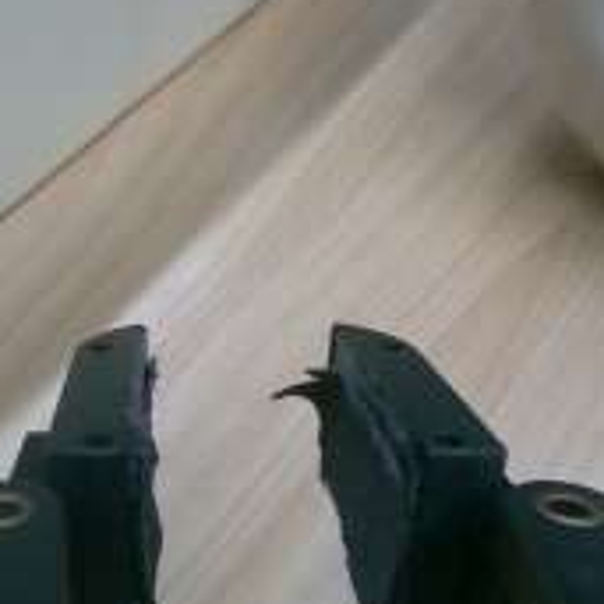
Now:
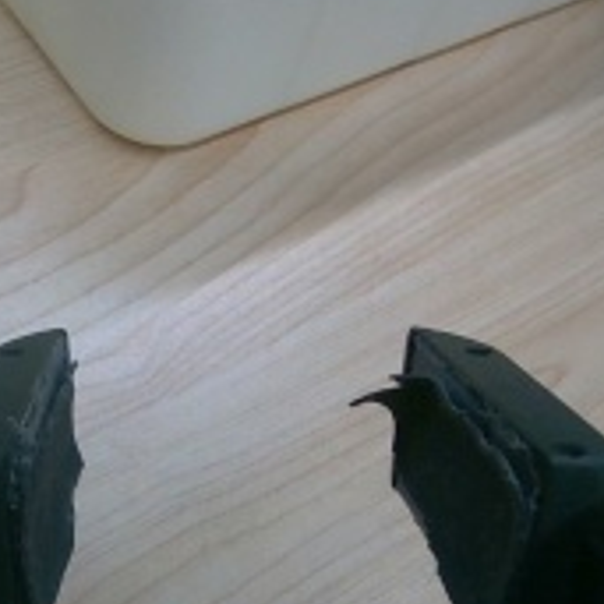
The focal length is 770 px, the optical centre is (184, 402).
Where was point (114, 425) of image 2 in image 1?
out of view
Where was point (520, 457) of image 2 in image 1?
on the gripper
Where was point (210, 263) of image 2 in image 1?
out of view
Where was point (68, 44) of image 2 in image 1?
out of view
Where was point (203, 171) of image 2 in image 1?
out of view
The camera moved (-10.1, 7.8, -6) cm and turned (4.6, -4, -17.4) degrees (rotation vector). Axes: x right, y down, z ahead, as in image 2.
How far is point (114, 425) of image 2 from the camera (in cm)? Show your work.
In image 1: out of view, so can't triangulate
Estimated depth ~ 19.1 cm
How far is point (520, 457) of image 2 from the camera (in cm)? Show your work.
In image 1: it moves with the camera, so can't triangulate
Estimated depth ~ 8.1 cm
